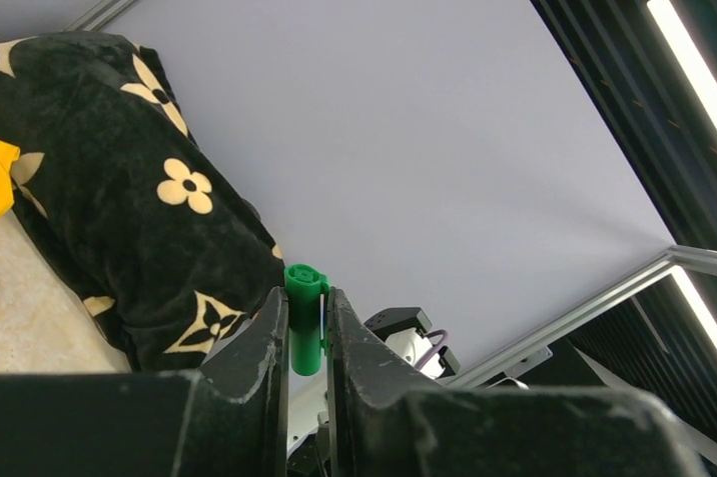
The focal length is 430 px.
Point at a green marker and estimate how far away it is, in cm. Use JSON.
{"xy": [305, 282], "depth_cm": 14.1}
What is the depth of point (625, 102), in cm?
234.4
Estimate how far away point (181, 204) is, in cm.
70.5
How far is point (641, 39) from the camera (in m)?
2.038
